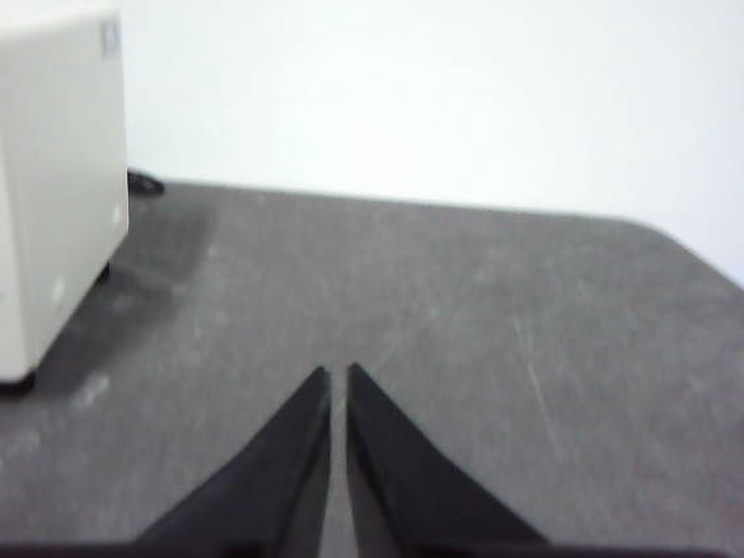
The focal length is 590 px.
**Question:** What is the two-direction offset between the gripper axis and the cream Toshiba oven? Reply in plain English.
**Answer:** Roughly 15.0 cm to the left and 0.2 cm up.

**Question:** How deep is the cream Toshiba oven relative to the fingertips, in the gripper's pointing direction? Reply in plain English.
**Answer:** Roughly 16.9 cm ahead of the tips.

